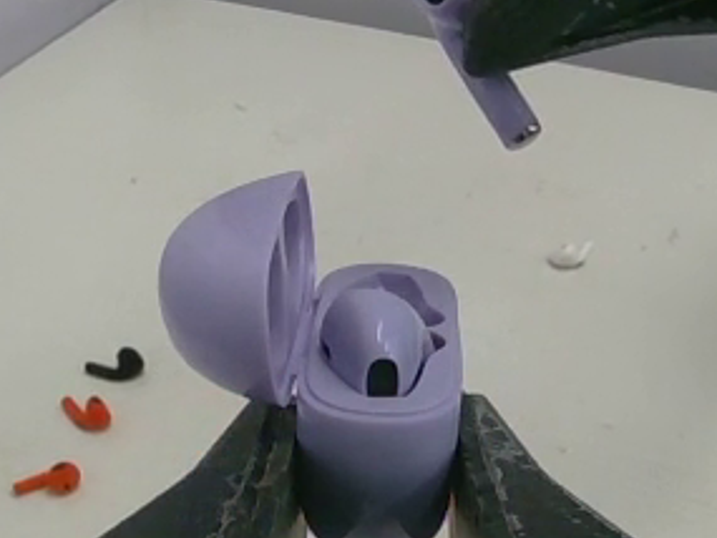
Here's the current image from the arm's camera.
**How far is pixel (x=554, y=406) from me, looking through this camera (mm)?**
About 507 mm

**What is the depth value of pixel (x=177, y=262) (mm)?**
About 124 mm

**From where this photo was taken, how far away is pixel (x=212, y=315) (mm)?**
About 118 mm

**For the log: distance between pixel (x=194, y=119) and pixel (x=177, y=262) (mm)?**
About 633 mm

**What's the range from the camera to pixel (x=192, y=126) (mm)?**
About 733 mm

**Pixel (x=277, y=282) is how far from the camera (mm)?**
About 124 mm

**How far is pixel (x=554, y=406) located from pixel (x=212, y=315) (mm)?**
About 412 mm

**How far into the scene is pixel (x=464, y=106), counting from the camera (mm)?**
About 748 mm

